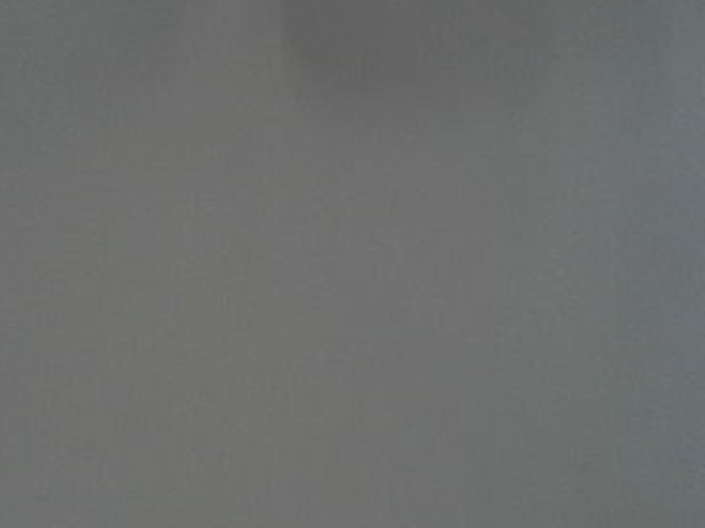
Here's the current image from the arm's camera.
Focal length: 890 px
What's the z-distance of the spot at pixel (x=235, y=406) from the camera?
About 38.1 centimeters.

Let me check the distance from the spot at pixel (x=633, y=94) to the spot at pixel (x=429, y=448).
About 18.7 centimeters.

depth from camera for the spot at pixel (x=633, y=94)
About 41.2 centimeters.

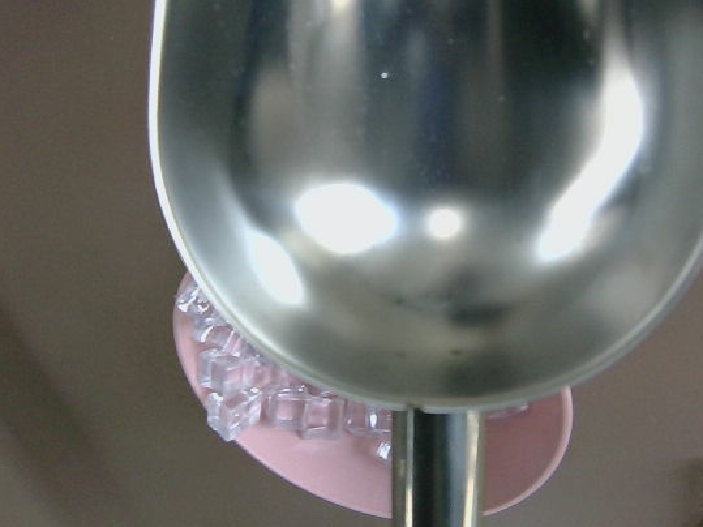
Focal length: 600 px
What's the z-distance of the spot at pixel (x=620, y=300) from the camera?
About 12.9 centimeters.

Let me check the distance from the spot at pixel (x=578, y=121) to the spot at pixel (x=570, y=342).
About 5.2 centimeters.

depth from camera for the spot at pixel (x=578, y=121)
About 13.8 centimeters.

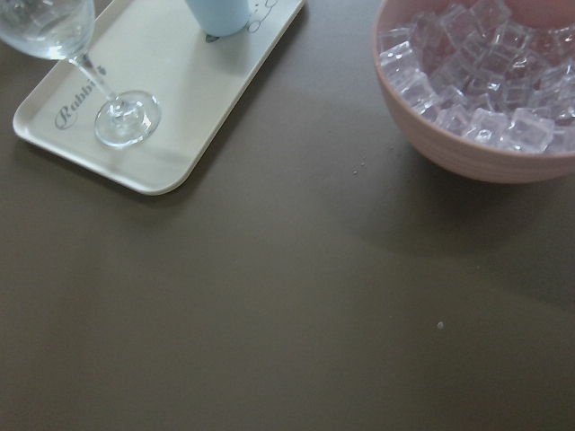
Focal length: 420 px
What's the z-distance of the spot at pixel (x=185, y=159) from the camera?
About 36.5 centimeters.

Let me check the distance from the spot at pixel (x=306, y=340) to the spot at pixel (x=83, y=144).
About 27.7 centimeters.

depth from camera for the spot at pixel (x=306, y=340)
About 28.1 centimeters.

